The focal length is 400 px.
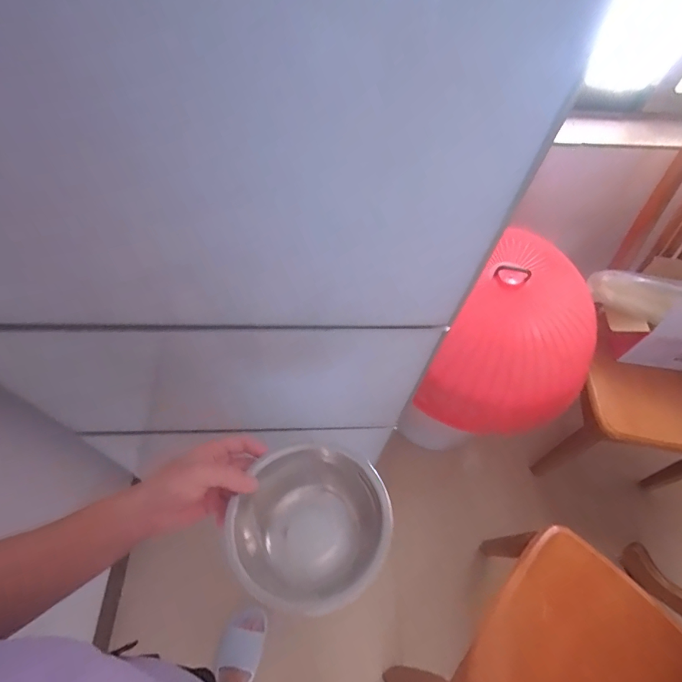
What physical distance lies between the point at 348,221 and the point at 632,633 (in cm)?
101.6

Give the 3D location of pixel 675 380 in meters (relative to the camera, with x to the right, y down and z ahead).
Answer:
(0.893, 0.106, 1.057)

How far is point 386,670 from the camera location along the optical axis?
3.311 feet

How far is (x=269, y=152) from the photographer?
2.301ft

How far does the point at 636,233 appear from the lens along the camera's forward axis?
100.7 cm

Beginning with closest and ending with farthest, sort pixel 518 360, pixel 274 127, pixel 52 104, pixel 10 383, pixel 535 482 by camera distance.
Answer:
1. pixel 52 104
2. pixel 10 383
3. pixel 274 127
4. pixel 518 360
5. pixel 535 482

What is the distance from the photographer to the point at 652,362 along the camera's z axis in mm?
1054

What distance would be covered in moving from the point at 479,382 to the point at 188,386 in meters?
0.56

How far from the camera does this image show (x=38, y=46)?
6.77 inches

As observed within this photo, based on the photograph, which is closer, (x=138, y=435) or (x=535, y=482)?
(x=138, y=435)

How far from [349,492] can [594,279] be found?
0.95 metres

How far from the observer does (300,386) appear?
0.62 m

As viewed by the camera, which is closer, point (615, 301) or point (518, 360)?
point (518, 360)

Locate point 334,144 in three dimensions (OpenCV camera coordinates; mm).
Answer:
(-14, -410, 825)

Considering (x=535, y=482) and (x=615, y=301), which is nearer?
(x=615, y=301)

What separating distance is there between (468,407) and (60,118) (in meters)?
0.80

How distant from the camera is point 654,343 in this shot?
998 millimetres

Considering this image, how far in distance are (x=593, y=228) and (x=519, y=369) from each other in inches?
20.96

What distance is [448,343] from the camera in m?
0.81

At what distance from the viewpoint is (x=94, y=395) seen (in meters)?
0.59

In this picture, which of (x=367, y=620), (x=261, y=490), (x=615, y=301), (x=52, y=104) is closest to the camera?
(x=52, y=104)

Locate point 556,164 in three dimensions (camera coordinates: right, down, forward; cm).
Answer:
(54.2, -44.4, 99.5)

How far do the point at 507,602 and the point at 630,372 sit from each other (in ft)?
2.25
